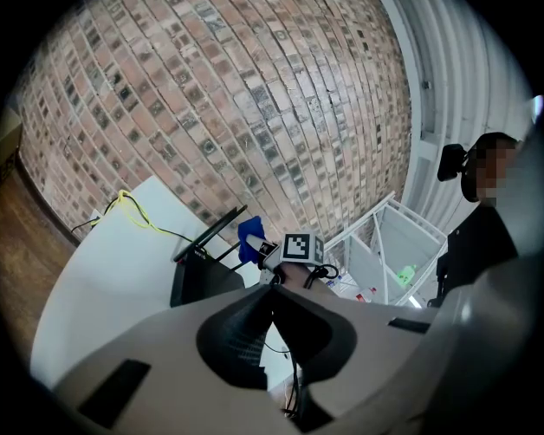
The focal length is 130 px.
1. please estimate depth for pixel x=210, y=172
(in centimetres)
Estimated at 44.0 centimetres.
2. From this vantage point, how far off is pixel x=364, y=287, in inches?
Pixel x=364, y=287 sits about 44.7 inches away.
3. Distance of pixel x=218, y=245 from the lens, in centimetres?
It's roughly 54.9 centimetres from the lens.
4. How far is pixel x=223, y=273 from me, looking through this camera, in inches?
Maybe 15.0 inches.
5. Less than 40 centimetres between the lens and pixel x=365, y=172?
no
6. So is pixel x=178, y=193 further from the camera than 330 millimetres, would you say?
yes
